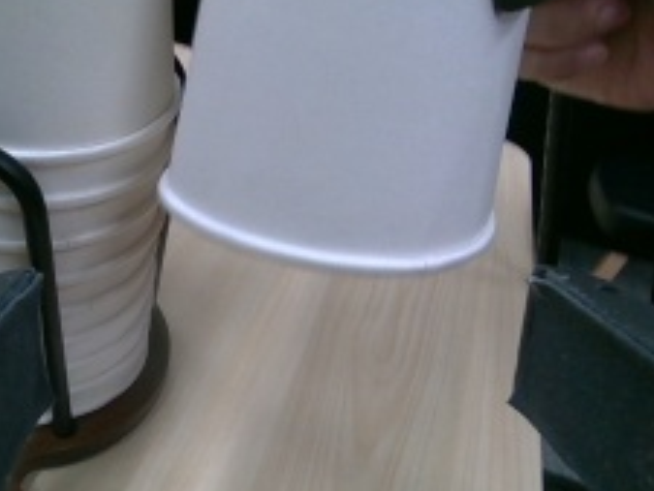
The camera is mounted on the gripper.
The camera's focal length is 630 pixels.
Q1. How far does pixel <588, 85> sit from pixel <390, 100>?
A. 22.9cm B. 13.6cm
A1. B.

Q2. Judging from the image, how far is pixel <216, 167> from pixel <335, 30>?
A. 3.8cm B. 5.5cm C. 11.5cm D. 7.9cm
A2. A.

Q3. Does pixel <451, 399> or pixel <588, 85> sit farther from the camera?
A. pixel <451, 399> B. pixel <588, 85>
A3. A.

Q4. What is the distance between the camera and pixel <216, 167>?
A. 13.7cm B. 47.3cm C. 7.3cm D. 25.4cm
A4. A.

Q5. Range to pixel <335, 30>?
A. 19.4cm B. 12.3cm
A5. B.

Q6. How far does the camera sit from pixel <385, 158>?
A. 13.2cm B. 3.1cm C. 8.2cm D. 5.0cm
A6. A.

